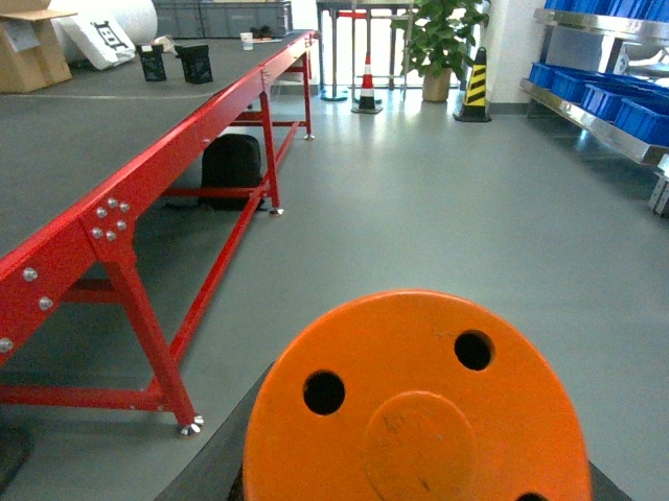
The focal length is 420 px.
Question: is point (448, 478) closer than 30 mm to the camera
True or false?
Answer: False.

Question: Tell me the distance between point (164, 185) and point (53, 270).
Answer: Somewhere around 421 mm.

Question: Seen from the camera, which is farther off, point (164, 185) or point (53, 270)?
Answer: point (164, 185)

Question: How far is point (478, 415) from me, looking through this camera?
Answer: Roughly 72 mm.

